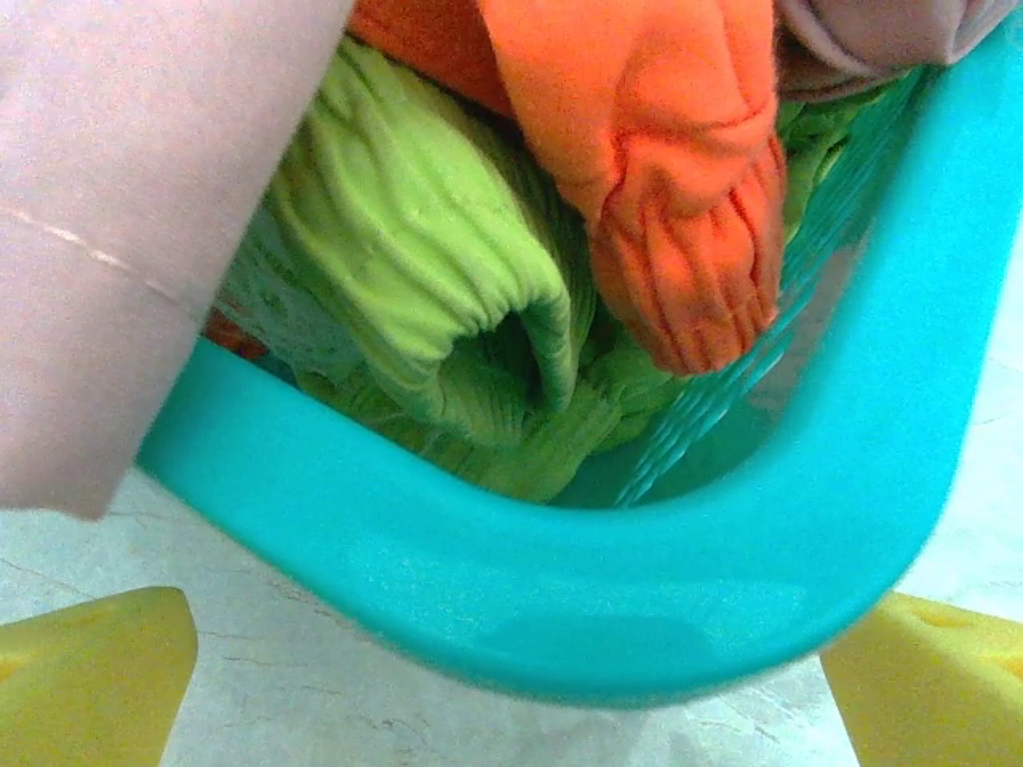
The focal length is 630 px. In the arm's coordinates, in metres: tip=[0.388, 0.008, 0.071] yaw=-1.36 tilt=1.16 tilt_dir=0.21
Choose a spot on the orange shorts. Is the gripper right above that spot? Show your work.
Orange shorts: pixel (672, 162)
Where the gripper would land: (504, 710)
Gap right in the image ≈ 0.019 m
Gap up in the image ≈ 0.034 m
Image right, in the arm's axes = (cos(yaw), sin(yaw)) = (cos(-1.36), sin(-1.36)) = (0.209, -0.978)
Image up, in the arm's axes = (-sin(yaw), cos(yaw)) = (0.978, 0.209)
Move = gap right · image right + gap up · image up = 0.019 · (0.209, -0.978) + 0.034 · (0.978, 0.209) = (0.037, -0.011) m
Goal = tip + move = (0.388, 0.008) + (0.037, -0.011) = (0.425, -0.003) m
Length of the move = √(0.037² + (-0.011)²) = 0.039 m
Lined up (within 0.02 m)? 0.039 ≥ 0.02, so no
